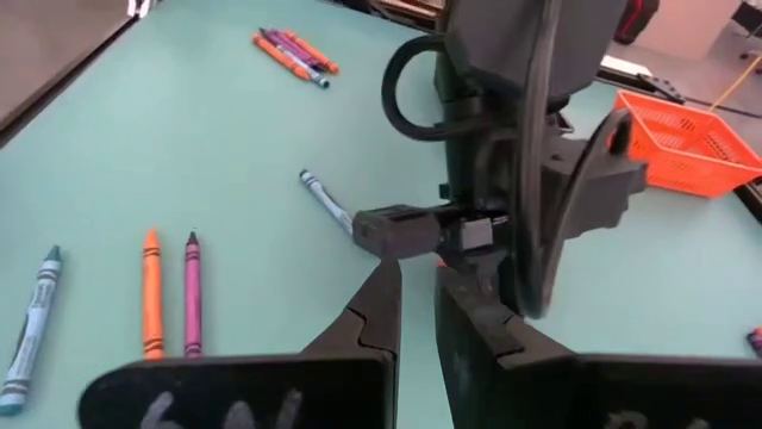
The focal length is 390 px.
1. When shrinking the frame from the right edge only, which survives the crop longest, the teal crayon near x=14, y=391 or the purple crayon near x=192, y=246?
The teal crayon.
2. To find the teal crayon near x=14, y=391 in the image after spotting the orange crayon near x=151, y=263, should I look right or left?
Left.
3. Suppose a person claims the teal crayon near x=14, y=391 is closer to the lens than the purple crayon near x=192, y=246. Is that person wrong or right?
Right.
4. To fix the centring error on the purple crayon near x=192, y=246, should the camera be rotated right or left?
Left.
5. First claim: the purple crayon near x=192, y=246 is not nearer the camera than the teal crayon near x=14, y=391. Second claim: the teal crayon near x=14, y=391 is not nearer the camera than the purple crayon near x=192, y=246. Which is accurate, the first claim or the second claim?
The first claim.
